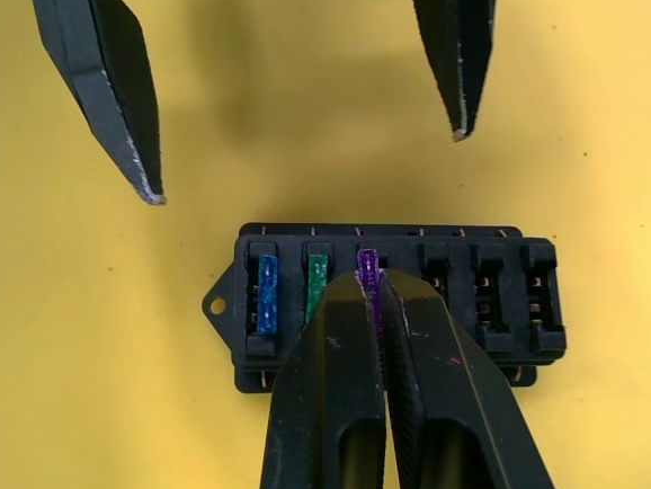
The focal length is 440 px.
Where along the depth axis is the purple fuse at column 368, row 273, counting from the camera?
0.101 m
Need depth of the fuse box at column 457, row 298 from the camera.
0.126 m
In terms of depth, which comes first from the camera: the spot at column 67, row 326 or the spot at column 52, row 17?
the spot at column 52, row 17
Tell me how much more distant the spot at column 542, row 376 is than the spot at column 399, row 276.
0.049 m
